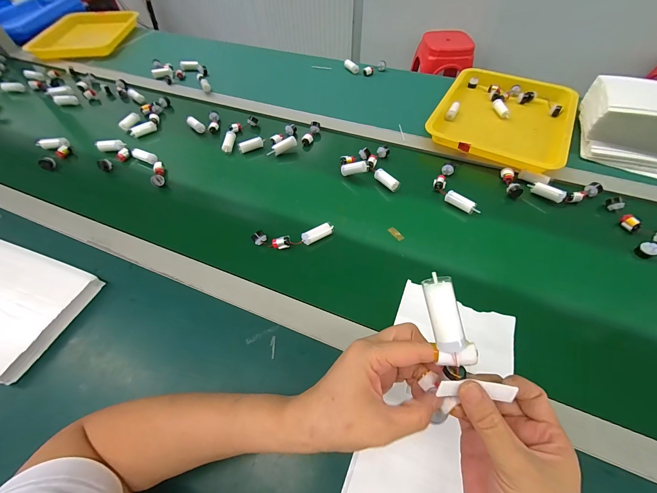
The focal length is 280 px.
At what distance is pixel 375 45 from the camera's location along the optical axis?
76.86 inches

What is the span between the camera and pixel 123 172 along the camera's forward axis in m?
0.60

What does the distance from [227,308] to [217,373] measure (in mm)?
83

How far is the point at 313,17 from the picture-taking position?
2033 millimetres

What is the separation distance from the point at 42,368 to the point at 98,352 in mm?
75

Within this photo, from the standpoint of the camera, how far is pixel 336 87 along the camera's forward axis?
33.60 inches

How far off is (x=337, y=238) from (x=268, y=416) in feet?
0.98

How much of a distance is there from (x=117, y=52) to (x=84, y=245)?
0.81m

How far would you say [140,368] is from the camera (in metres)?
0.35

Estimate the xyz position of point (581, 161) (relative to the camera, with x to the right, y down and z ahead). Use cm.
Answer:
(51.3, -17.2, 56.4)

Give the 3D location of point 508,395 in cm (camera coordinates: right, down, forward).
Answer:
(13.6, 11.3, 21.1)

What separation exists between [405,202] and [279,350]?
33.5 centimetres

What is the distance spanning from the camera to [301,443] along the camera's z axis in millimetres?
202

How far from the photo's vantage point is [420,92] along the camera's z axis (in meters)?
0.88

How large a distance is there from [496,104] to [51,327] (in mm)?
911

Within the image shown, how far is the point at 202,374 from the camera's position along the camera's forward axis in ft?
1.15

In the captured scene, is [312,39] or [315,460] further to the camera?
[312,39]

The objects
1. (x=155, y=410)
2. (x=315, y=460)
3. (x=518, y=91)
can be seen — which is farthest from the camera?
(x=518, y=91)

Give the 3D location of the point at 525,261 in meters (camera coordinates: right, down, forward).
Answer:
(0.356, 0.028, 0.505)

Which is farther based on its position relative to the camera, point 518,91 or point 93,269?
point 518,91

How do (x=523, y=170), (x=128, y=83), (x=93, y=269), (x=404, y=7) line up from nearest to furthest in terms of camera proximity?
(x=93, y=269) → (x=523, y=170) → (x=128, y=83) → (x=404, y=7)

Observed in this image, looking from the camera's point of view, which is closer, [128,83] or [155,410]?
[155,410]
